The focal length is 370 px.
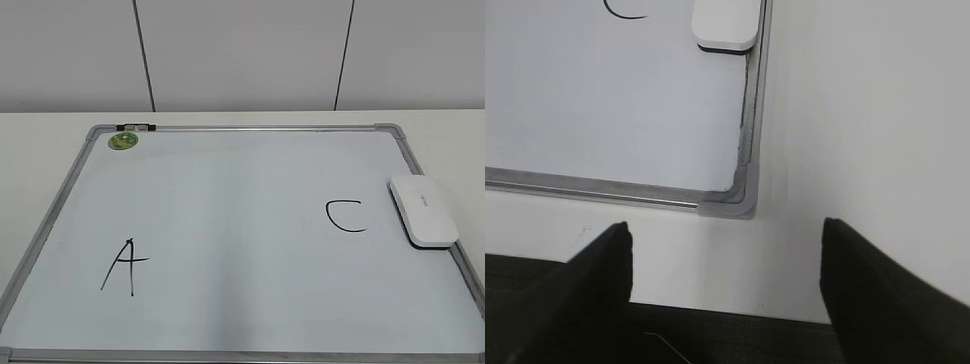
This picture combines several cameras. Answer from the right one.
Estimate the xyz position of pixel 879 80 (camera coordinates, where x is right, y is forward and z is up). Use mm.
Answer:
(141, 352, 83)

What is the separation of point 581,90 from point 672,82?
84 millimetres

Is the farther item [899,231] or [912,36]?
[912,36]

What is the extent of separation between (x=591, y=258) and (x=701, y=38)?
280 mm

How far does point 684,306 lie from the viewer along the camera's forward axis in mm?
287

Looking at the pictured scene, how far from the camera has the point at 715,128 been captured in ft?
1.074

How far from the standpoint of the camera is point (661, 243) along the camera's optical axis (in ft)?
0.997

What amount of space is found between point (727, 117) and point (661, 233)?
4.54 inches

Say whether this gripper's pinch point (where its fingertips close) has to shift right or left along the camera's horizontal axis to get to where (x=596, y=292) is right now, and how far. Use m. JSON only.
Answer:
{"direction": "left", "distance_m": 0.031}

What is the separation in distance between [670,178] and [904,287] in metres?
0.249

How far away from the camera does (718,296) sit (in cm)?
28.9

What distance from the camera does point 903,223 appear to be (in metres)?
0.306

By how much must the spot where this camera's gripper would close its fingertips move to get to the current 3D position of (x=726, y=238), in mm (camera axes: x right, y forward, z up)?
(-1, 183, -32)

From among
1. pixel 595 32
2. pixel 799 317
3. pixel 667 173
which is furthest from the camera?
pixel 595 32

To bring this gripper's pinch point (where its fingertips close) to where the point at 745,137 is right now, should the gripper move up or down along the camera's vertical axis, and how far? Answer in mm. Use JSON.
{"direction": "up", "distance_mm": 53}

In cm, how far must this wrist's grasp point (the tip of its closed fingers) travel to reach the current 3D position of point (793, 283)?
18.9

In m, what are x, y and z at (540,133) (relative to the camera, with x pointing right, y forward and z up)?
(-0.167, 0.331, 0.030)

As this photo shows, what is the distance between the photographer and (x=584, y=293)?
8.3 cm

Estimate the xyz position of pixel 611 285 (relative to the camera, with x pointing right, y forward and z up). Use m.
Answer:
(-0.031, 0.100, -0.031)

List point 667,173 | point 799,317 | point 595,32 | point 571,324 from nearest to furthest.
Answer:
1. point 571,324
2. point 799,317
3. point 667,173
4. point 595,32

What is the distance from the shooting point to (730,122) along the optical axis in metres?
0.329

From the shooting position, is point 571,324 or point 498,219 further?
point 498,219

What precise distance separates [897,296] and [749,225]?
0.232 meters

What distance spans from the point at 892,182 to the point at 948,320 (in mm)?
268

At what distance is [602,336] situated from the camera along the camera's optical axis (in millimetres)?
95

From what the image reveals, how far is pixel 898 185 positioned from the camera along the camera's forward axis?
317 mm
